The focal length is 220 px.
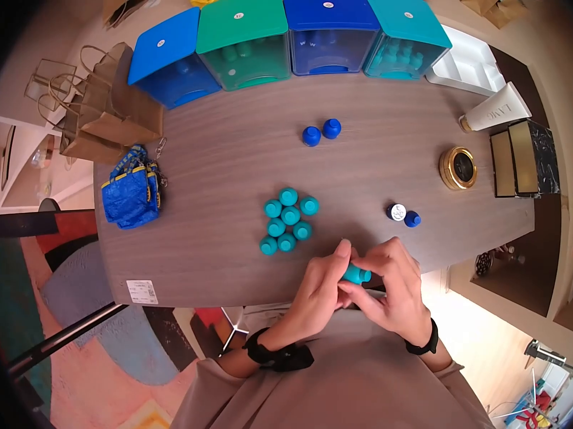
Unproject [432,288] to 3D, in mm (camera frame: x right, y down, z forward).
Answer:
(805, 416, 976)

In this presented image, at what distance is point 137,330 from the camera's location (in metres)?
0.474

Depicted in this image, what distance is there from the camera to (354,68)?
0.296 m

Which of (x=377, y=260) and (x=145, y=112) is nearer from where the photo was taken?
(x=377, y=260)

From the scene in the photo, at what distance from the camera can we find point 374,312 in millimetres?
222

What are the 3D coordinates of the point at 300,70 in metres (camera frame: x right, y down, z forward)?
(0.018, -0.238, 0.305)

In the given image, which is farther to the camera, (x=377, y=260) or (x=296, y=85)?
(x=296, y=85)

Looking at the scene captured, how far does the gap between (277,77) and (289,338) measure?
380mm

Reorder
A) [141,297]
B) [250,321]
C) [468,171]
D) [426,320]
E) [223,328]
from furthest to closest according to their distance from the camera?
[223,328], [250,321], [141,297], [468,171], [426,320]

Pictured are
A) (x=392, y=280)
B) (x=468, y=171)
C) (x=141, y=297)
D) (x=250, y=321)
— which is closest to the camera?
(x=392, y=280)

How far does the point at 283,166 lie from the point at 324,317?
21.3cm

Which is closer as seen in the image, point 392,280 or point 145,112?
point 392,280

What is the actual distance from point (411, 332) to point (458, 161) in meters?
0.274

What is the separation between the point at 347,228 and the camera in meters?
0.320

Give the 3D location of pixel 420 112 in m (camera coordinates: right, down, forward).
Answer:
(0.227, -0.177, 0.298)

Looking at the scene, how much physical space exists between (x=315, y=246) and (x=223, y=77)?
1.056 ft

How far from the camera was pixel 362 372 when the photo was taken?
247 millimetres

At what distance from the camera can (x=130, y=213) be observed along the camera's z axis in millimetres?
289

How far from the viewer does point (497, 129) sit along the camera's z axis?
26.3cm

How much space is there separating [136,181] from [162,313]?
542 mm

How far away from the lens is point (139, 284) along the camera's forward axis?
353 mm

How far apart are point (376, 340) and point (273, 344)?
223 millimetres

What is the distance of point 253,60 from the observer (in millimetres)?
309
